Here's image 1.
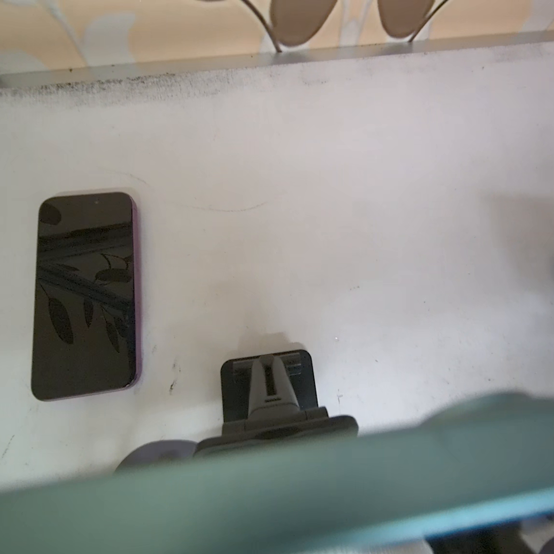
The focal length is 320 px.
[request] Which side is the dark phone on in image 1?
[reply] Left
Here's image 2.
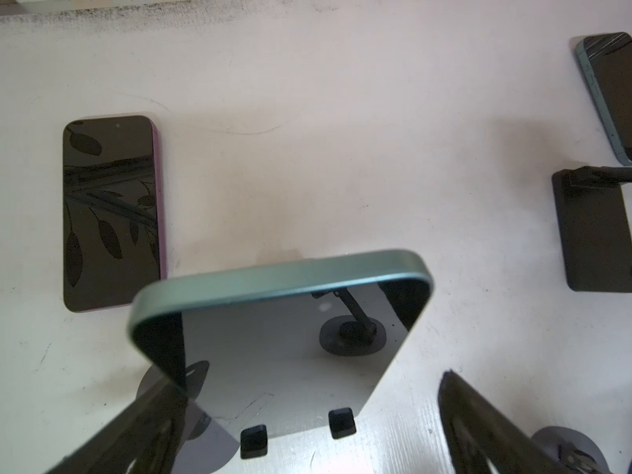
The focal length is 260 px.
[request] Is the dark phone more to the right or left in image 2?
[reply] Left
